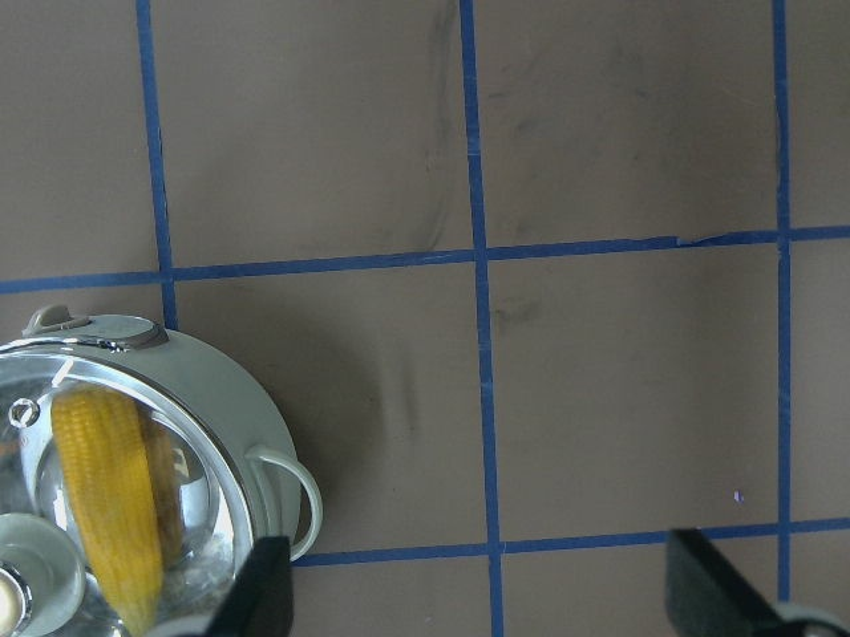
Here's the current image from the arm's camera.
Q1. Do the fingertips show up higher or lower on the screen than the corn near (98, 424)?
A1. The fingertips are lower in the frame.

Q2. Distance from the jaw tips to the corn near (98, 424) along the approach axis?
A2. About 231 mm, forward only.

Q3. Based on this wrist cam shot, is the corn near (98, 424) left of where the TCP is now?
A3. yes

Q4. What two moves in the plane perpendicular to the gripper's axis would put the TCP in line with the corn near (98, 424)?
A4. Shift 223 mm left and 30 mm down.

